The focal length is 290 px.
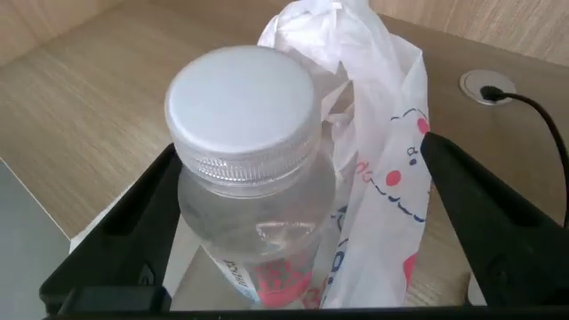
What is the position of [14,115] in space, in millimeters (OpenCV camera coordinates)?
(-327, -54, 351)

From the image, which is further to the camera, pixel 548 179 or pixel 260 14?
pixel 260 14

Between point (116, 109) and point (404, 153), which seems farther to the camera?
point (116, 109)

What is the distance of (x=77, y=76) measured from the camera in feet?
1.282

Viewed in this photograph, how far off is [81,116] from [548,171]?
0.493m

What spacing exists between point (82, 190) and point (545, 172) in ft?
1.421

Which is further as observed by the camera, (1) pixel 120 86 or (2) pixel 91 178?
(1) pixel 120 86

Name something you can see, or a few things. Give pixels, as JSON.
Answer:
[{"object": "bottle", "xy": [244, 178]}]

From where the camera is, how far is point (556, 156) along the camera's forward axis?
273 millimetres

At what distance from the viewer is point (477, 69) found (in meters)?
0.354

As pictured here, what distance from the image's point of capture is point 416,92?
204 millimetres

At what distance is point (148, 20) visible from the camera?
0.471m

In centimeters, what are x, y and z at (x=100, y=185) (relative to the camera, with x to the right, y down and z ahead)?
(-17.7, 2.5, 28.0)

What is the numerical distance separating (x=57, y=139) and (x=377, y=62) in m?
0.344

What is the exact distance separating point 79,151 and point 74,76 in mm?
149

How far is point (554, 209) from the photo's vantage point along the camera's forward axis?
0.238m

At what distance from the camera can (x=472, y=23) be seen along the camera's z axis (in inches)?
14.74

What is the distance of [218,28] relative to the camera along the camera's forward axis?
1.437 ft
